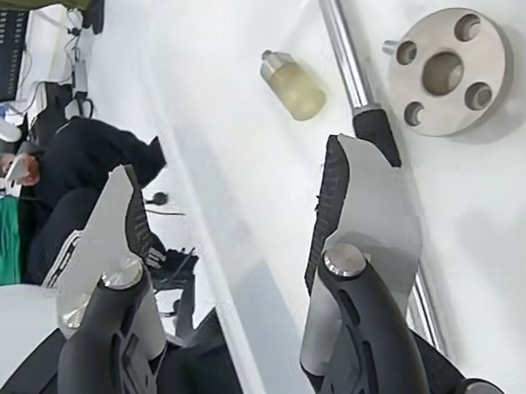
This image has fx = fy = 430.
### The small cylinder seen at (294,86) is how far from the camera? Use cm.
around 27.4 cm

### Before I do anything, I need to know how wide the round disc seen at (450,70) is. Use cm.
around 5.8 cm

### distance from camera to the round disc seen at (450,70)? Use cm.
around 19.5 cm

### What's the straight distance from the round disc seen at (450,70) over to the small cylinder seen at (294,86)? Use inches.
around 4.1 in

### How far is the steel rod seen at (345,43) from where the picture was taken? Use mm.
around 251 mm

